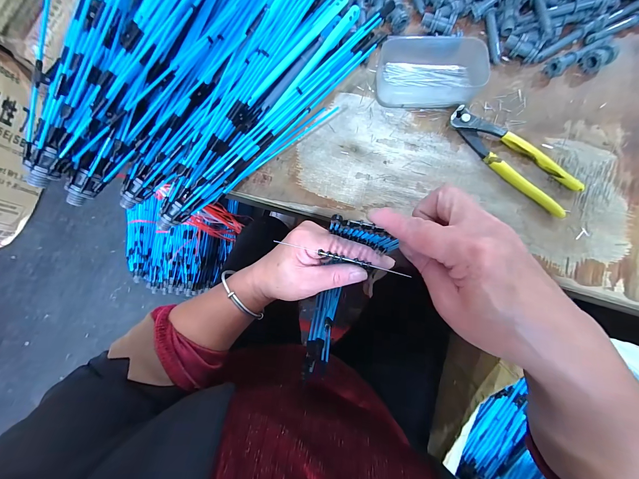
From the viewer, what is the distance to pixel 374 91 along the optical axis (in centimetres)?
34.4

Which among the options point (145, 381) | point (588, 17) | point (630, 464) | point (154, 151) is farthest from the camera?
point (588, 17)

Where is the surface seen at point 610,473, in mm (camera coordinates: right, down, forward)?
(177, 142, 170)

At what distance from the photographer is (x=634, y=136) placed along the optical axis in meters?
0.334

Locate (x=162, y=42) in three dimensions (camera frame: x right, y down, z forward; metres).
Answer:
(-0.140, -0.176, 0.250)

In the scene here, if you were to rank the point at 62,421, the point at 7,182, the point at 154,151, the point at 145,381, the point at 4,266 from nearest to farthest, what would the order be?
the point at 62,421 → the point at 145,381 → the point at 154,151 → the point at 7,182 → the point at 4,266

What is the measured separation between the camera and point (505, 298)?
0.144m

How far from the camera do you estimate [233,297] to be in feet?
0.879

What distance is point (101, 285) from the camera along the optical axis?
1118 millimetres

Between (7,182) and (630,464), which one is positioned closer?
(630,464)

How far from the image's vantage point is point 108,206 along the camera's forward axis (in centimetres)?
116.7

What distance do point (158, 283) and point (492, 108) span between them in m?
0.856

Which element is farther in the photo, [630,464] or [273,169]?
[273,169]

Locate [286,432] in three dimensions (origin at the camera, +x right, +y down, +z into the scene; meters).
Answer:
(-0.022, 0.131, 0.191)

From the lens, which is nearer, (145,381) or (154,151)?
(145,381)

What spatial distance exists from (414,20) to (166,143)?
13.70 inches

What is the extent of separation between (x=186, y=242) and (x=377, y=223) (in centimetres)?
61.2

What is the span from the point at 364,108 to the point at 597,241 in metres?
0.306

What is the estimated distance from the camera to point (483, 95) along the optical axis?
0.344 m

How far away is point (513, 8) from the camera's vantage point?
13.60 inches

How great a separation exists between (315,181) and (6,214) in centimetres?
143.4

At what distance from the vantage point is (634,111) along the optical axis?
13.35 inches

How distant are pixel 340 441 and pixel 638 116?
493 millimetres
